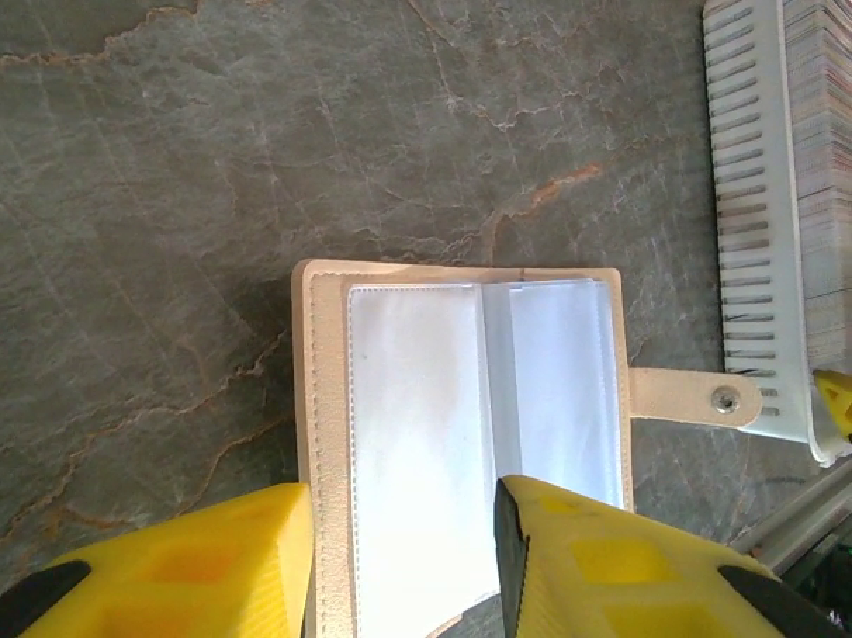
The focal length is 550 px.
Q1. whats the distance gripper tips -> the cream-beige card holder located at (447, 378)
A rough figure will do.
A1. 6cm

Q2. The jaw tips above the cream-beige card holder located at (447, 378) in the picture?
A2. no

